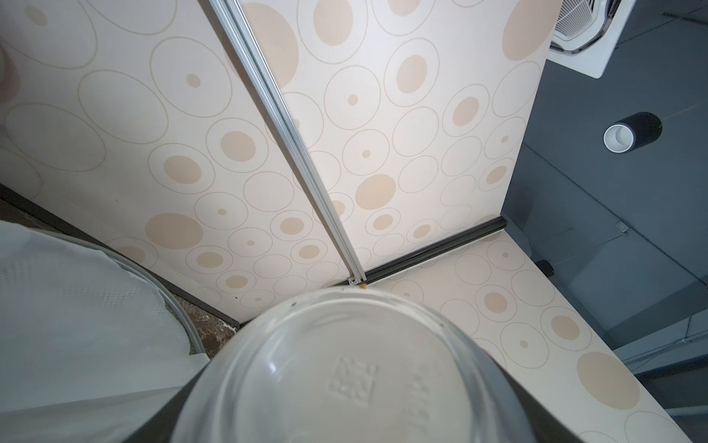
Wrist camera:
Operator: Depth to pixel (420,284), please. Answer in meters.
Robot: Around 0.802m.
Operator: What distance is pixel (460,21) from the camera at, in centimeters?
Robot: Around 40.8cm.
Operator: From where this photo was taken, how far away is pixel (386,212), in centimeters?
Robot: Around 67.8cm.
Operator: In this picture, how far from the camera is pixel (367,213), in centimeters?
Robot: Around 65.8cm.
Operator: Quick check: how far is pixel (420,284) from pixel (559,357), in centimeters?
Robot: Around 36.6cm.
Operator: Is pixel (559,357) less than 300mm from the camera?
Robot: No.
